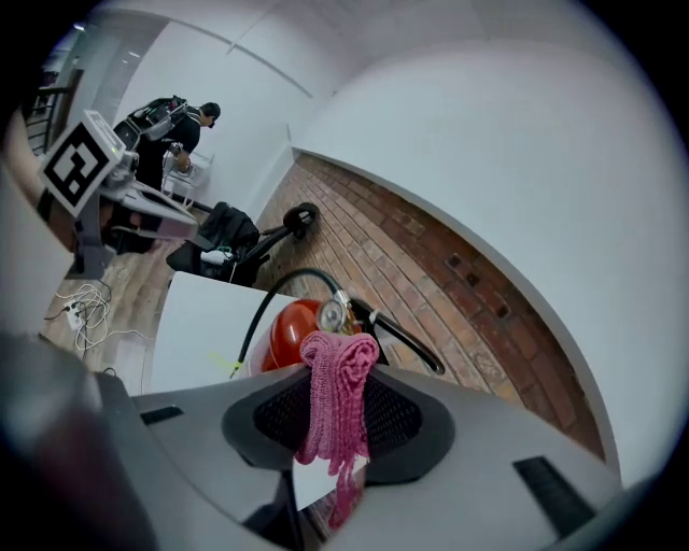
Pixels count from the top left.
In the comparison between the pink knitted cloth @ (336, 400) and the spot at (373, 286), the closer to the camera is the pink knitted cloth @ (336, 400).
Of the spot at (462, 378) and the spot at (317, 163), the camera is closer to the spot at (462, 378).
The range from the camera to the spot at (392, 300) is 22 in.
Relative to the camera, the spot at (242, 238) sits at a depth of 42 in.
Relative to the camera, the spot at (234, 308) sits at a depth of 22 in.
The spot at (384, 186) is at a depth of 24 in.
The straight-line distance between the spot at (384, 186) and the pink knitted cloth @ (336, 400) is 29 in.
